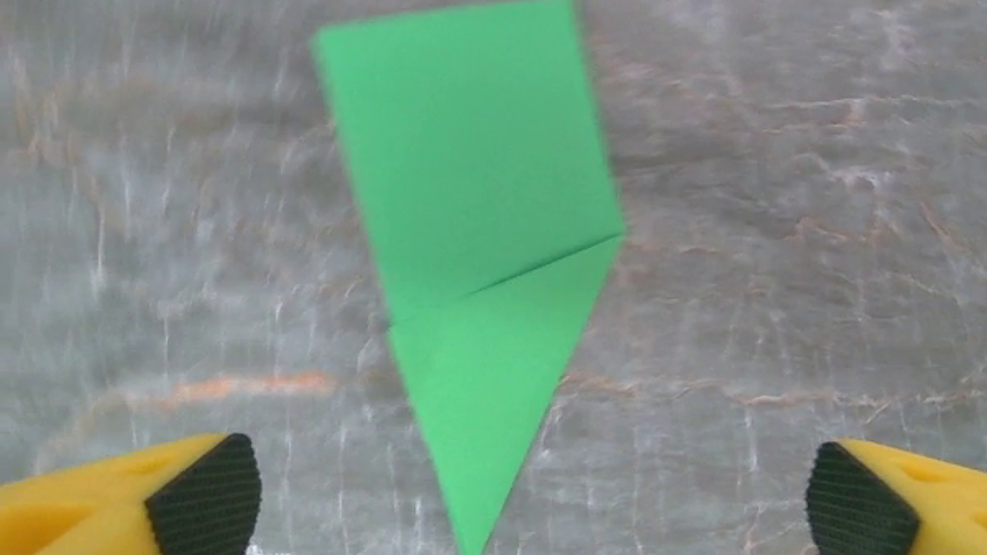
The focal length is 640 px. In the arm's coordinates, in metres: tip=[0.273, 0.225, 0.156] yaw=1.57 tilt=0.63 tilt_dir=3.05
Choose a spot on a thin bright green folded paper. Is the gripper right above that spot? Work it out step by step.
Thin bright green folded paper: at (477, 248)
Where the gripper would land: (508, 390)
Gap right in the picture ~ -0.012 m
Gap up in the picture ~ 0.052 m
Picture right, in the arm's axes = (cos(yaw), sin(yaw)) = (cos(1.57), sin(1.57)) = (0.001, 1.000)
Picture up, in the arm's axes = (-sin(yaw), cos(yaw)) = (-1.000, 0.001)
Move = gap right * picture right + gap up * picture up = -0.012 * (0.001, 1.000) + 0.052 * (-1.000, 0.001) = (-0.052, -0.012) m
New position = tip + move = (0.273, 0.225) + (-0.052, -0.012) = (0.221, 0.213) m
Distance to move = sqrt((-0.052)**2 + (-0.012)**2) = 0.053 m
Lined up (within 0.02 m)? 0.053 >= 0.02, so no
